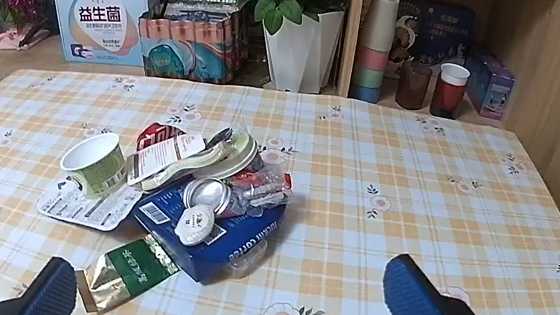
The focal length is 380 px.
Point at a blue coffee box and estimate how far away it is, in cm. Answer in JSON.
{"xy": [225, 232], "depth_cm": 41.6}
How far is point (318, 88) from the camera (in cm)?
80.6
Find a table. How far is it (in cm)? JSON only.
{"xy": [387, 204], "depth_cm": 51.4}
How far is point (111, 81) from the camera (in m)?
0.798
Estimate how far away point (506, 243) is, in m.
0.444
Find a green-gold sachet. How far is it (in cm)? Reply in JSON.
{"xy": [126, 272], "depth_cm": 39.5}
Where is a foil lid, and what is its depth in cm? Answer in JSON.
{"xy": [206, 195], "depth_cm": 43.7}
